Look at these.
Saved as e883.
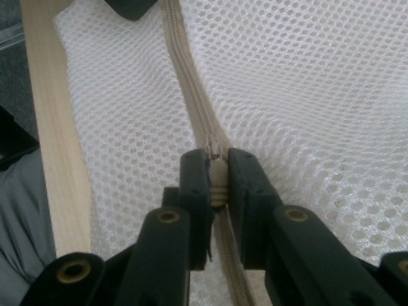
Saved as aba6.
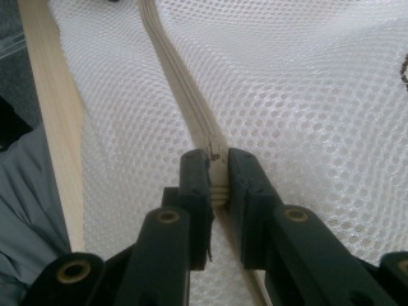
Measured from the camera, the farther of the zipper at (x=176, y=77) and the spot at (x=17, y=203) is the spot at (x=17, y=203).
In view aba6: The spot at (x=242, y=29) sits 185mm from the camera.
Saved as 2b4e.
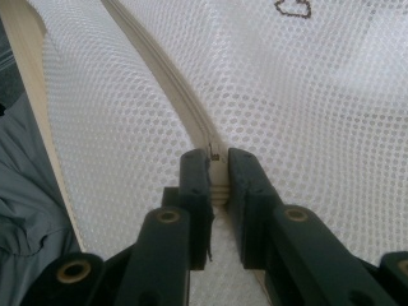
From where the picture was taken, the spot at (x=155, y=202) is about 106mm away.
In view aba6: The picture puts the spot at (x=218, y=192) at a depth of 102mm.
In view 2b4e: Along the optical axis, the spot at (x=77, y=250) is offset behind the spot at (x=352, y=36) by 71mm.
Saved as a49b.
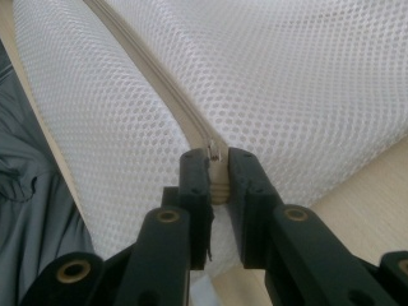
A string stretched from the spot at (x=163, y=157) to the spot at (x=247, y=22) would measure 140mm.
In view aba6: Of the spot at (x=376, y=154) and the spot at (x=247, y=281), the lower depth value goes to the spot at (x=247, y=281).
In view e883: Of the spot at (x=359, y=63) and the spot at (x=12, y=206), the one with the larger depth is the spot at (x=12, y=206).
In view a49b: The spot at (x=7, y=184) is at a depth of 285mm.
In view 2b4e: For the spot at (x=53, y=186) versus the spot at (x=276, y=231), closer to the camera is the spot at (x=276, y=231).
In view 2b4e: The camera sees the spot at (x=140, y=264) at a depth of 54mm.
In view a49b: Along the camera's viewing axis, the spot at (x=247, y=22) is 209mm out.
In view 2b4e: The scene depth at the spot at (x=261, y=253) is 78mm.
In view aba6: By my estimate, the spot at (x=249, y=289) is 94mm from the camera.
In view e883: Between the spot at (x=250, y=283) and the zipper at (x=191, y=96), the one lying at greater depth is the zipper at (x=191, y=96).
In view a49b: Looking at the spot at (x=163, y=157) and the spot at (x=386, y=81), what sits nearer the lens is the spot at (x=163, y=157).
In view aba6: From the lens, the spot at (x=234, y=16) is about 193mm away.
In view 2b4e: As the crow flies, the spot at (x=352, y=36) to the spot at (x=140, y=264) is 182mm.
